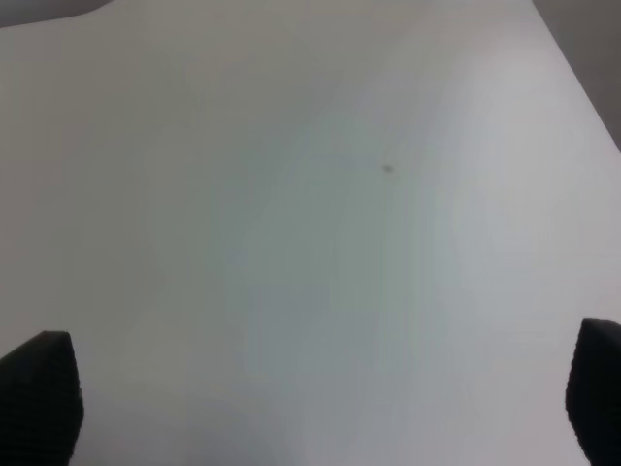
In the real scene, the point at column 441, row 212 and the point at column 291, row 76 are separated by 185 mm, point to point.
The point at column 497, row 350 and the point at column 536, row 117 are 199 mm apart.
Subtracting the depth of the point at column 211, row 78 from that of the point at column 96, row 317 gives -135 mm.
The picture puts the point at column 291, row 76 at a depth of 488 mm.
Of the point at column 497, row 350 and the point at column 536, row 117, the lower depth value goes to the point at column 497, row 350.
